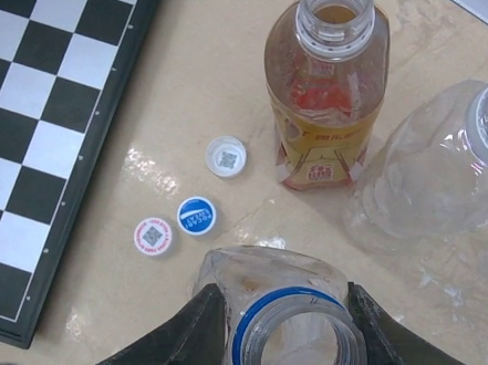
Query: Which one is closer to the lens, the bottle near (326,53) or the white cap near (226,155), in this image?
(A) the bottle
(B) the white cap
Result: (A)
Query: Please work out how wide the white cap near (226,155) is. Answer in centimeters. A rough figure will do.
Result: 3 centimetres
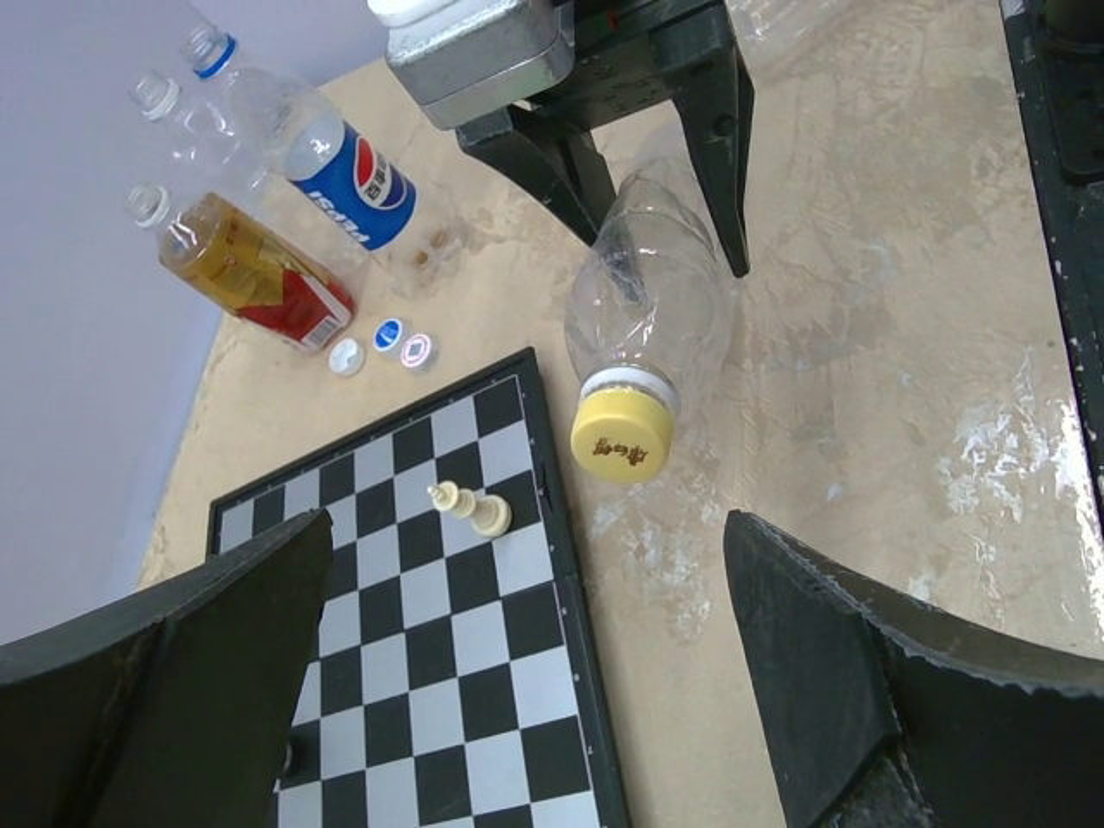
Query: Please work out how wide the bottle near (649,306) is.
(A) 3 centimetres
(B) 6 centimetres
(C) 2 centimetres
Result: (B)
